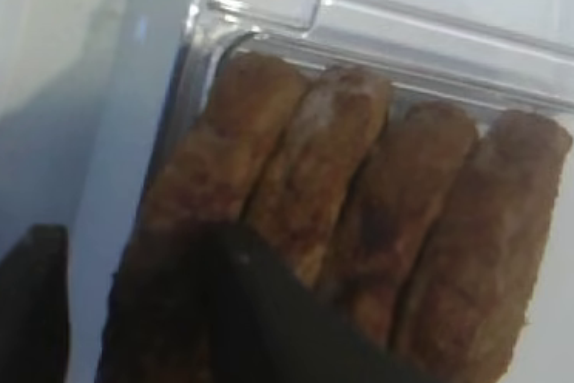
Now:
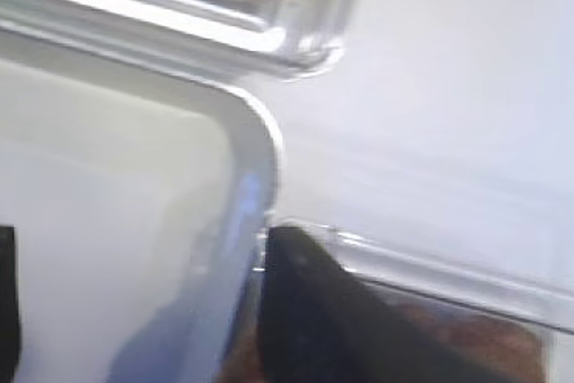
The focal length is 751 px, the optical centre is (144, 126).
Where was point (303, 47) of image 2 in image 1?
out of view
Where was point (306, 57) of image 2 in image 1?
out of view
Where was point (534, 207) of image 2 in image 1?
out of view
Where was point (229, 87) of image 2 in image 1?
out of view
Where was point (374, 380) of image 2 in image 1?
on the gripper
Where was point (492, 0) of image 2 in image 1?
out of view
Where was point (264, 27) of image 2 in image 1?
out of view
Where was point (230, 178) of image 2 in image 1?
out of view
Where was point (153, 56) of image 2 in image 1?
out of view
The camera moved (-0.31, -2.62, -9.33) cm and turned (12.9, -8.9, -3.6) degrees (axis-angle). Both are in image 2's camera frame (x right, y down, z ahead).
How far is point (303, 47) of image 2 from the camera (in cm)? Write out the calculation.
Match in image 1: out of view, so can't triangulate
Estimated depth ≈ 25.9 cm
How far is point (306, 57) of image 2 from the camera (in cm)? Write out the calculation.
Match in image 1: out of view, so can't triangulate
Estimated depth ≈ 26.1 cm
